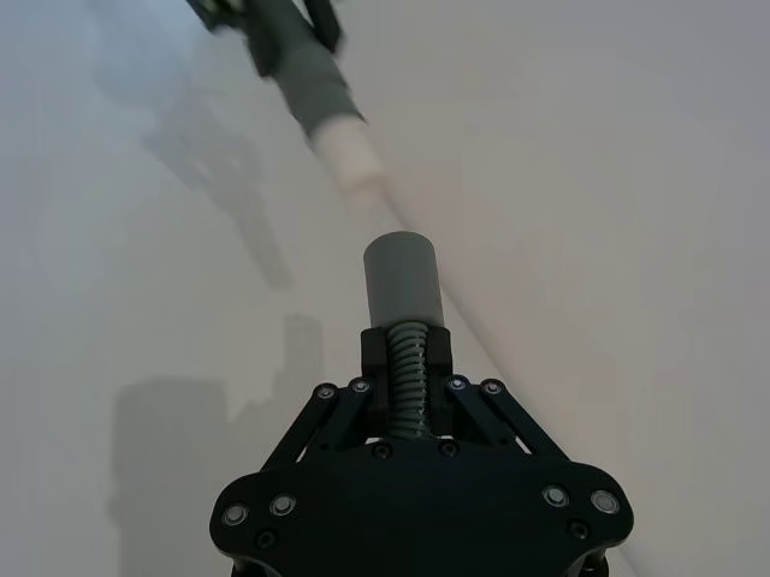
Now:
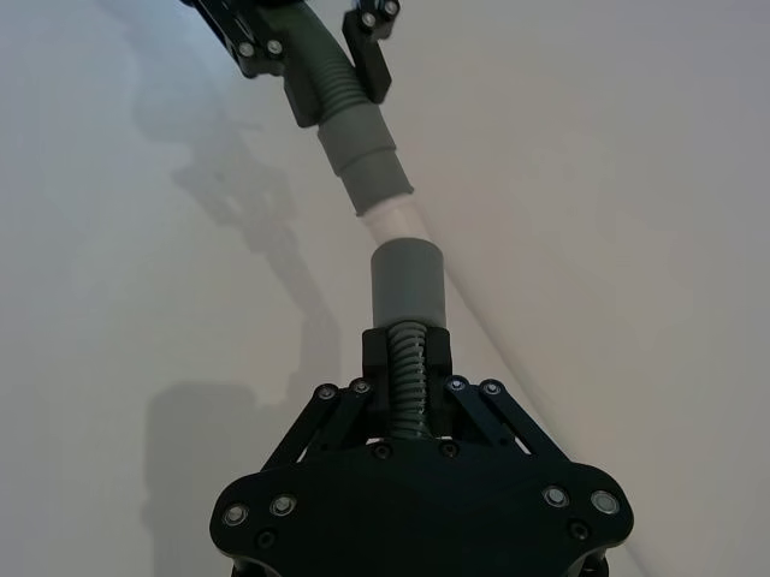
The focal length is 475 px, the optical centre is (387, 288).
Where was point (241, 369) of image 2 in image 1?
[212, 313]
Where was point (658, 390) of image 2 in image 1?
[598, 333]
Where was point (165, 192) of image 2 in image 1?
[131, 151]
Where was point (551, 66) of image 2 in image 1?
[503, 33]
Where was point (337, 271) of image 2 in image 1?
[302, 227]
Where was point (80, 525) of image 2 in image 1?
[66, 451]
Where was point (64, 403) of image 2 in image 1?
[43, 345]
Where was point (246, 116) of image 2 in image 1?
[209, 79]
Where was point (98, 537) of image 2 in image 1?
[84, 461]
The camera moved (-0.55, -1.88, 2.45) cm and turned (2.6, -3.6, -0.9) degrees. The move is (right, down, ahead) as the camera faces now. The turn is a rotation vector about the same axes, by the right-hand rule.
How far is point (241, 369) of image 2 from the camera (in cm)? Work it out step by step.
Same point in image 1: (212, 313)
Lens distortion: small
Without the rotation = (212, 313) rotated by (-2.6, 3.6, 0.9) degrees = (244, 331)
Shift in y = 331 - 369 = -38 px
Pixels from centre = 331 - 288 = 43 px
Depth = (focal length × move down - pixels from centre × move ahead) / shift = (475 × (-1.88) - 43 × 2.45) / (-38) = (-893 - 105.35) / (-38) = -998.35 / (-38) = 26.3 cm
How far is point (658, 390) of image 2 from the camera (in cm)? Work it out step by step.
Same point in image 1: (598, 333)
Lens distortion: small
Without the rotation = (598, 333) rotated by (-2.6, 3.6, 0.9) degrees = (635, 360)
Shift in y = 360 - 390 = -30 px
Pixels from centre = 360 - 288 = 72 px
Depth = (focal length × move down - pixels from centre × move ahead) / shift = (475 × (-1.88) - 72 × 2.45) / (-30) = (-893 - 176.4) / (-30) = -1069.4 / (-30) = 35.6 cm
